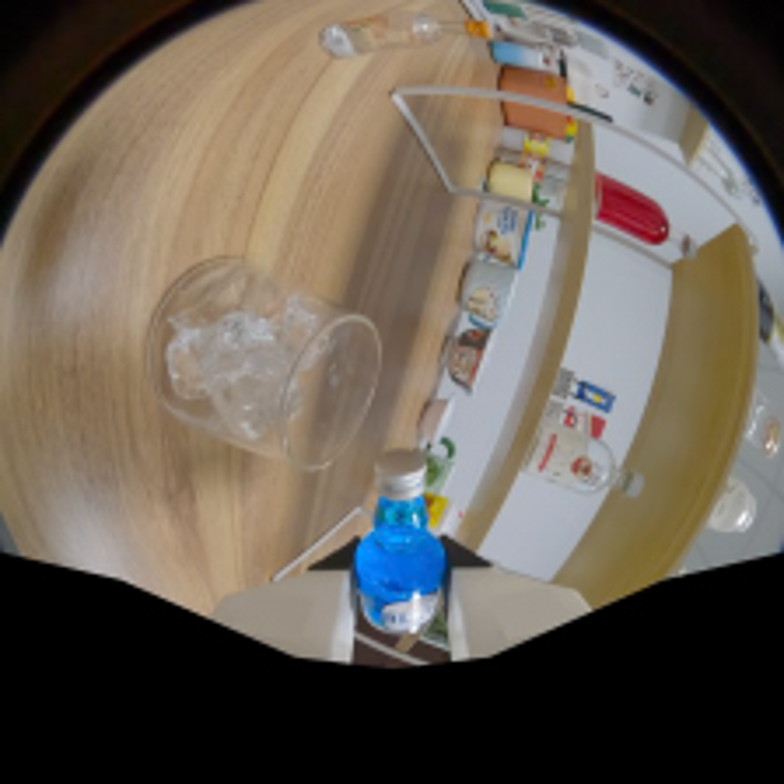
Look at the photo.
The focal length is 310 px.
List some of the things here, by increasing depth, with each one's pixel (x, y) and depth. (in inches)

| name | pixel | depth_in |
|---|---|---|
| clear glass with ice | [260, 365] | 3.5 |
| clear glass bottle | [568, 456] | 6.3 |

